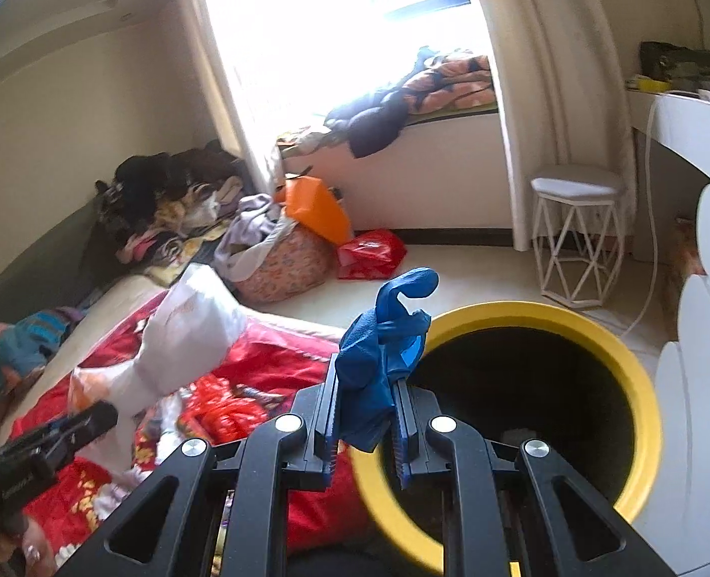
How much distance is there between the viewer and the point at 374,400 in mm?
97

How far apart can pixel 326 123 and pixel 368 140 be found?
1.352 ft

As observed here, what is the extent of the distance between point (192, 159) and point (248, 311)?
1.665 meters

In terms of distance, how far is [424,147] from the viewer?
1321mm

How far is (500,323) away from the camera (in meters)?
0.300

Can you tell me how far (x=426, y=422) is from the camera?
0.262 feet

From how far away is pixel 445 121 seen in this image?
1185 mm

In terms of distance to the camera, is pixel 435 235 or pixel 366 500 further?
pixel 435 235

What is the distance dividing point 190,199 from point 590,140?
6.643 ft

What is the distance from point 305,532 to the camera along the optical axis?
0.684 feet

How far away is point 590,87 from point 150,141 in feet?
9.679

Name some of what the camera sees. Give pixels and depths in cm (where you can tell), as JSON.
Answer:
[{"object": "orange bag", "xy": [317, 210], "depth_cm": 155.6}, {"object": "yellow-rimmed black bin", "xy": [639, 361]}, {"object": "floral basket", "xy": [287, 265], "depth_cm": 155.1}, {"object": "white stool", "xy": [576, 230], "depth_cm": 103.6}, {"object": "crumpled blue glove", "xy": [378, 356], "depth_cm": 10.2}, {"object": "red bag", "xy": [370, 255], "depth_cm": 153.8}]

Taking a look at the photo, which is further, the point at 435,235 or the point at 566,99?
the point at 435,235

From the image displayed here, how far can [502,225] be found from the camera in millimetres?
1347

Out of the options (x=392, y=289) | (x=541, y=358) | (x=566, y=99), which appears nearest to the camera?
(x=392, y=289)

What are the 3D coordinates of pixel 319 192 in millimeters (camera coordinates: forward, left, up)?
(1561, 187, 504)

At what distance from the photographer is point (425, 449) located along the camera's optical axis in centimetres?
7.1

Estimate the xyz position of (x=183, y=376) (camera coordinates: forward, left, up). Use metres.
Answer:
(0.158, 0.103, -0.052)
